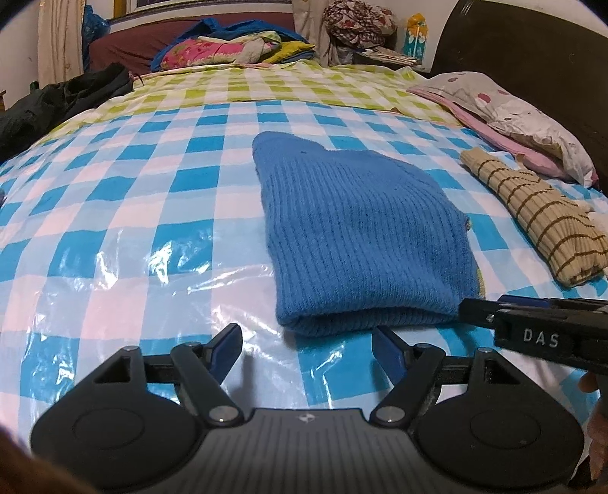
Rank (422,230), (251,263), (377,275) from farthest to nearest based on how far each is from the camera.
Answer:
(251,263) → (422,230) → (377,275)

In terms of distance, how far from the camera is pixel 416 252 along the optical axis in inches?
7.75

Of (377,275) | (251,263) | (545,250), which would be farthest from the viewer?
(545,250)

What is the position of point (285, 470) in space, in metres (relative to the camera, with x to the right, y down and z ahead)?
(-0.004, 0.039, 0.043)

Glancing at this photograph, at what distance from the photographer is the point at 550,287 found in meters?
0.252

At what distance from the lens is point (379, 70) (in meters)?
1.129

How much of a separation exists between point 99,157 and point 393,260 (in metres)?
0.444

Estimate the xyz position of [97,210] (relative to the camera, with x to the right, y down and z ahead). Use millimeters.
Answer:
(-228, -58, 244)

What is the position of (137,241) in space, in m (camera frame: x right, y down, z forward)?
(-0.154, -0.020, 0.225)

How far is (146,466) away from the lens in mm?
38

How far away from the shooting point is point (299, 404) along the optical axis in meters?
0.157

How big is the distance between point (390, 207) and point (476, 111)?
2.539 ft

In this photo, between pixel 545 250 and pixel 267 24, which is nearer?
pixel 545 250

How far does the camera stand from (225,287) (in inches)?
8.18

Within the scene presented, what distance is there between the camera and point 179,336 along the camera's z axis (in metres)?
0.177

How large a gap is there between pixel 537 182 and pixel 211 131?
0.588 m

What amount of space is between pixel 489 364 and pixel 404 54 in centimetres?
214.0

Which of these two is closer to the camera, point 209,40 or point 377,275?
point 377,275

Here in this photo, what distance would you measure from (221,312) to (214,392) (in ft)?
0.429

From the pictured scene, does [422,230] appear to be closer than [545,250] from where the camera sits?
Yes

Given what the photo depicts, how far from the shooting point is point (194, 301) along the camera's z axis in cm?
19.7

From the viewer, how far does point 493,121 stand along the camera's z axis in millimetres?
619

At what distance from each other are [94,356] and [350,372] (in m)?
0.181
